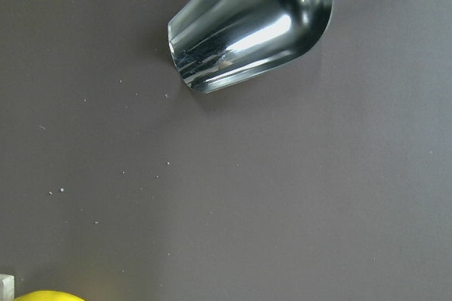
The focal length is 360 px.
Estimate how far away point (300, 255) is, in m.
0.350
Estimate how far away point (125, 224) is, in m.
0.344
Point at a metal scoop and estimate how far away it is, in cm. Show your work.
Position in the image: (225, 42)
Endpoints: (169, 46), (312, 46)
Size in pixels = 312 − 169 = 143 px
Actual size ≈ 12.7 cm
Depth = focal length × actual size ÷ size in pixels = 360 × 12.7 ÷ 143 = 32.0 cm
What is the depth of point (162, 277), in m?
0.348
